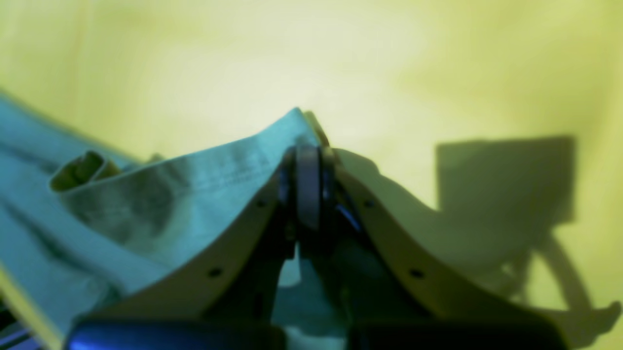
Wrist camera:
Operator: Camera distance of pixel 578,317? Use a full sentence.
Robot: The depth at pixel 578,317 is 11.0 cm.
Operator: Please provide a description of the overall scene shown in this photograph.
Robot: The photograph shows a close view of a dark gripper at a piece of blue-green fabric, which lies on a pale yellow surface. The fabric is bunched and folded, and extends towards the left side of the view. Dark shadows fall across the surface on the right, and much of the image is slightly blurred.
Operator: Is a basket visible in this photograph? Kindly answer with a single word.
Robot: No
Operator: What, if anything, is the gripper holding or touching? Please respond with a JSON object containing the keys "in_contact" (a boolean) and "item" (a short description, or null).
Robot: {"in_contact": true, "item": "blue-green fabric"}
